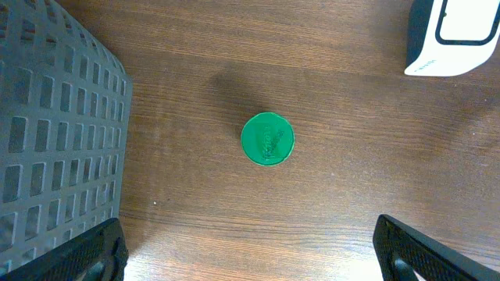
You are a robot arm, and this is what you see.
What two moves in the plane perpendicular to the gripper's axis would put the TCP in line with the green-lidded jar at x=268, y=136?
The in-plane displacement from the gripper axis to the green-lidded jar at x=268, y=136 amounts to 22 mm right and 60 mm down.
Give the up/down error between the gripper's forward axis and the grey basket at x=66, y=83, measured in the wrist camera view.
Moving 16 mm up aligns it.
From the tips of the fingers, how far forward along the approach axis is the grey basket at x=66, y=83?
Around 169 mm forward.
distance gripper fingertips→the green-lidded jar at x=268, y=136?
The fingertips are 220 mm from the green-lidded jar at x=268, y=136.
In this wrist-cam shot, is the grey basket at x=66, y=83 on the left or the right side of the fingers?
It's left for the grey basket at x=66, y=83.
